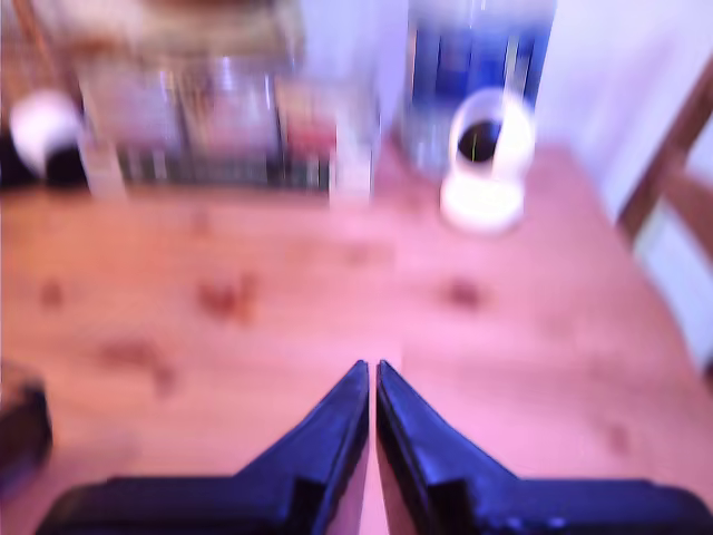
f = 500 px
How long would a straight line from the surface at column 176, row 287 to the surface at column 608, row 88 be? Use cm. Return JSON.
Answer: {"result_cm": 59.6}
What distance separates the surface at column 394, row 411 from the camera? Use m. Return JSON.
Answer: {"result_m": 0.100}
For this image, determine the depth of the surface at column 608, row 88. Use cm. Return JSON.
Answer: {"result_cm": 66.6}
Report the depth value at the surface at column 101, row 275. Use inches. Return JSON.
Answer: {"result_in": 16.0}
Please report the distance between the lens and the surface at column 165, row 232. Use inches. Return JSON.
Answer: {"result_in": 18.3}
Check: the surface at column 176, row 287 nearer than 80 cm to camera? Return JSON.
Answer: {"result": true}
